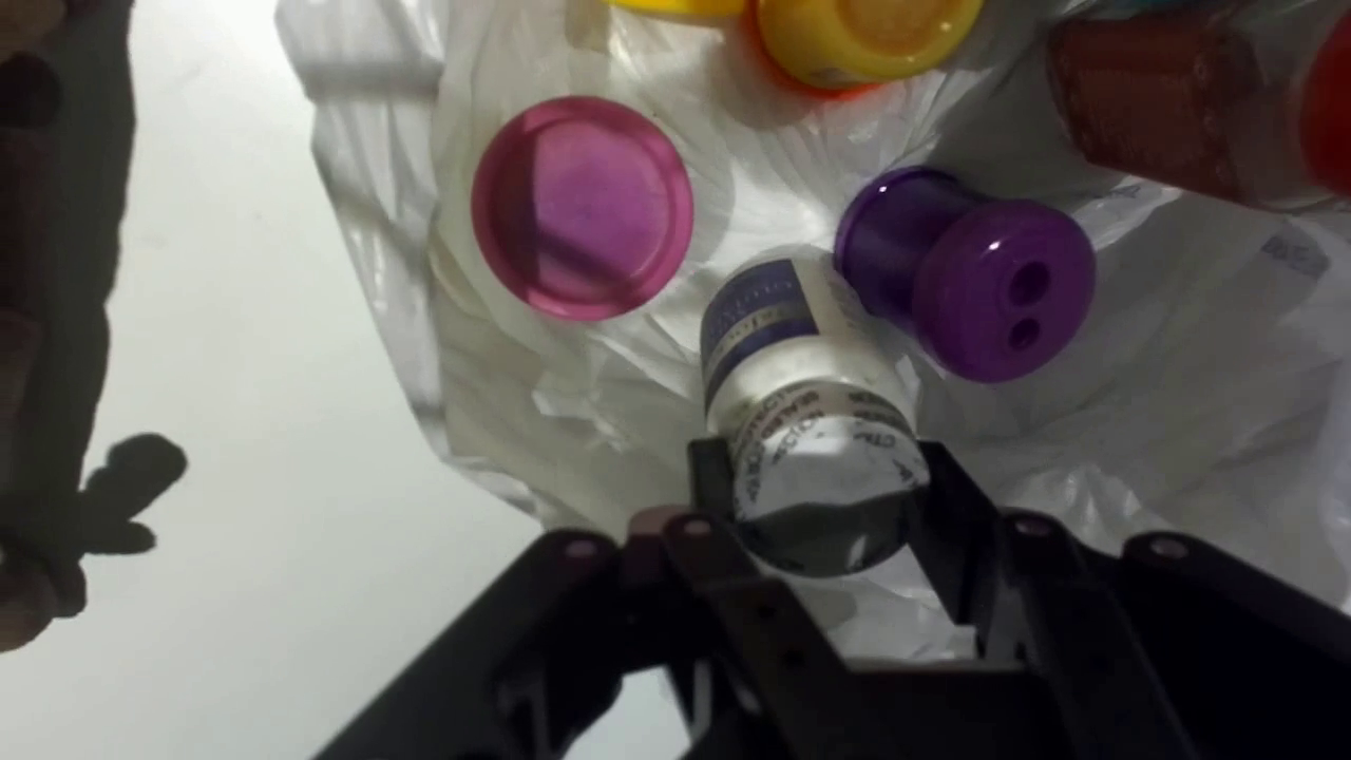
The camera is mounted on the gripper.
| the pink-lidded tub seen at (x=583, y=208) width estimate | 5.0 centimetres |
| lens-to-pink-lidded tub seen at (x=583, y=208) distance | 17.8 centimetres |
